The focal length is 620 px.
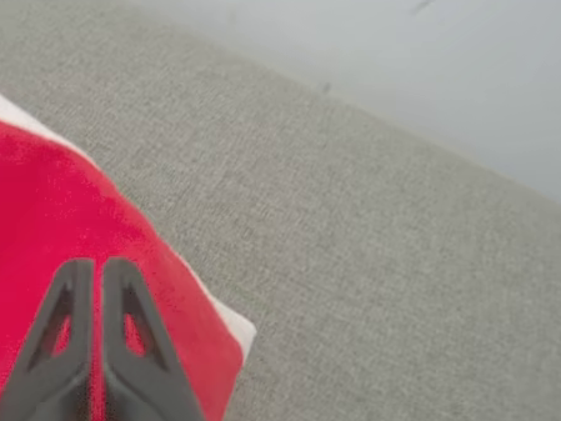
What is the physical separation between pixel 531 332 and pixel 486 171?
0.11 meters

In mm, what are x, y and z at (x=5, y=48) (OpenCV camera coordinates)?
(-126, -77, 267)

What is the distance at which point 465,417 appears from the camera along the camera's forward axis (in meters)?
0.24

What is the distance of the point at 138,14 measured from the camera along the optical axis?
0.33 meters

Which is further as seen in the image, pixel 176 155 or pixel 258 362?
pixel 176 155

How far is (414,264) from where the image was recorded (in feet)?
0.91

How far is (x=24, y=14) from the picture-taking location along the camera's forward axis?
291 millimetres

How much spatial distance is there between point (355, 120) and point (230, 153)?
90 millimetres

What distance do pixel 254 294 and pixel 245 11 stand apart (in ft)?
0.97

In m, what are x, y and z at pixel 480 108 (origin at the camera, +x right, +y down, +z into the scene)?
(0.132, -0.070, 0.469)

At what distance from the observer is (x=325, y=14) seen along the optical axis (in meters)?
0.45

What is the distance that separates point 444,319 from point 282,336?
0.233 feet

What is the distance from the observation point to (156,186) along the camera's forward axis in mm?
248

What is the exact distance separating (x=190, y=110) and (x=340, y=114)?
0.09m

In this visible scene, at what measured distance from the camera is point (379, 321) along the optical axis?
0.25 meters

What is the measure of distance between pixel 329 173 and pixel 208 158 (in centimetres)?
5.8

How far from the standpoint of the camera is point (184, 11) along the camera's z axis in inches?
18.91

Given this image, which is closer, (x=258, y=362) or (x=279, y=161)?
(x=258, y=362)

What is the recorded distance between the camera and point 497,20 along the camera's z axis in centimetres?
42.5

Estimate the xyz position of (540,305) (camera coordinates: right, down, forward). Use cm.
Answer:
(10.5, 4.0, 29.2)
